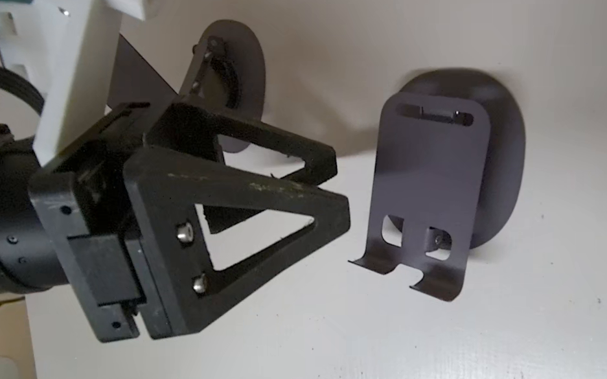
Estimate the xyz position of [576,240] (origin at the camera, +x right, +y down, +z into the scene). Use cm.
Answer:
(12.0, 1.9, 17.0)

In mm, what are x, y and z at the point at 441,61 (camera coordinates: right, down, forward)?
(70, -59, 218)

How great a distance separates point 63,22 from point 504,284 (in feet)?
0.686

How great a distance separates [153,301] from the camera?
198mm

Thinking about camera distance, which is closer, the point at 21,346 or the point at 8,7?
the point at 8,7

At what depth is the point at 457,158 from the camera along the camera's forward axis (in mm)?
198

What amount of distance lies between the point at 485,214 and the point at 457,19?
8.8cm

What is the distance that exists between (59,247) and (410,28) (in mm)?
182

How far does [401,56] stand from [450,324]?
0.135 meters

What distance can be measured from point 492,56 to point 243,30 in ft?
0.592

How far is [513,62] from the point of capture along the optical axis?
7.54 inches

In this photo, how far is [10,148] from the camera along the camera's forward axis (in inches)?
8.97

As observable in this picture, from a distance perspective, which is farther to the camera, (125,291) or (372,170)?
(372,170)

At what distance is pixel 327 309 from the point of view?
0.277m

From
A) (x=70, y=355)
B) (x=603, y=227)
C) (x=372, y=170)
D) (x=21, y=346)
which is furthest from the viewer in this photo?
(x=21, y=346)

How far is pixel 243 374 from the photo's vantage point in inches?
13.60

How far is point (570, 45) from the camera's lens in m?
0.174

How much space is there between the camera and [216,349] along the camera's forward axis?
369mm

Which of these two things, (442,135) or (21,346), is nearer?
(442,135)

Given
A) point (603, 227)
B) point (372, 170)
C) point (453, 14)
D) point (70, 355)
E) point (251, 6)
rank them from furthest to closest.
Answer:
1. point (70, 355)
2. point (251, 6)
3. point (372, 170)
4. point (453, 14)
5. point (603, 227)

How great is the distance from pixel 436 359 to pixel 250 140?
0.144 metres

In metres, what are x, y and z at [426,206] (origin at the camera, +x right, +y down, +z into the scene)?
(0.061, 0.007, 0.207)

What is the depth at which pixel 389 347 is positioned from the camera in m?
0.243
